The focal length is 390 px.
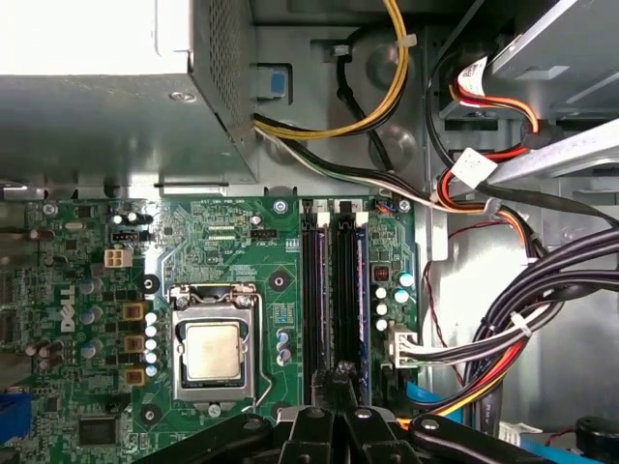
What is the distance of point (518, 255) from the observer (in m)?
0.244

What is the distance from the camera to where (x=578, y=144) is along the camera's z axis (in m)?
0.111

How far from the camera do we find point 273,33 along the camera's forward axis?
0.778ft

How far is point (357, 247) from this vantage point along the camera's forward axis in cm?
21.0

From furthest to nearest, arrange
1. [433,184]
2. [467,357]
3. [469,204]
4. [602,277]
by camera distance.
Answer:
[433,184], [469,204], [467,357], [602,277]

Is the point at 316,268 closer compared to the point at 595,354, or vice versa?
the point at 316,268

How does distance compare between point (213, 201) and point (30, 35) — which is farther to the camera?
point (213, 201)

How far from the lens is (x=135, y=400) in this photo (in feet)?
0.713

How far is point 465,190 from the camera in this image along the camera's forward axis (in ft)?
0.609

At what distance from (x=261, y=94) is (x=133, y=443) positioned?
0.218 meters

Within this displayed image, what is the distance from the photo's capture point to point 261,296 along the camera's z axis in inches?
8.71

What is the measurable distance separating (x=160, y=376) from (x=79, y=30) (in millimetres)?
186

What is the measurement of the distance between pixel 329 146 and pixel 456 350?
0.135m

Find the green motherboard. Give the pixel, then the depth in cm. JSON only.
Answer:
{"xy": [218, 242], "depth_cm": 22.2}

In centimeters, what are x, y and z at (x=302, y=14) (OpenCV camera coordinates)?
(-0.4, -13.3, 22.7)

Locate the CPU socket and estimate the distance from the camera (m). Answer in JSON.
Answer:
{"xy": [214, 349], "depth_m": 0.214}

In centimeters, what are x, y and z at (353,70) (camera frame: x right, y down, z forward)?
(2.8, -10.4, 23.8)

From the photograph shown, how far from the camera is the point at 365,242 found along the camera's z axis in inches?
7.86

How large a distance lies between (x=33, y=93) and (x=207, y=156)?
73 millimetres
